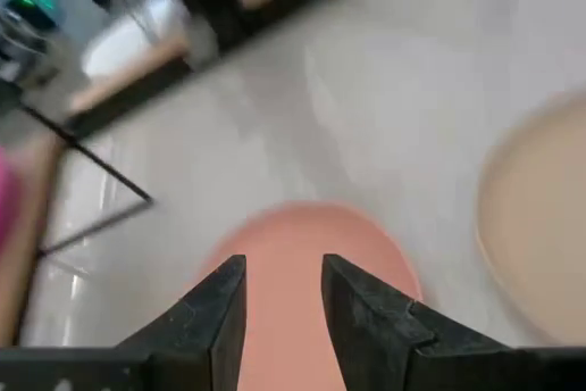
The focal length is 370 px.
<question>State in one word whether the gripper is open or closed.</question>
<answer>Open</answer>
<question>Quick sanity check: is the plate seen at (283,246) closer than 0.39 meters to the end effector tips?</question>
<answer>Yes.</answer>
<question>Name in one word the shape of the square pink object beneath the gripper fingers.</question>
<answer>Round</answer>
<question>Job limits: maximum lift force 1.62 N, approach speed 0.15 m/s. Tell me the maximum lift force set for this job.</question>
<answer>1.62 N</answer>
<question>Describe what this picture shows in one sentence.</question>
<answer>A black two-fingered gripper is held over a pale surface with a pink round plate-like object below it, a beige one to the right, and a blurry dark frame with other items at the upper left.</answer>
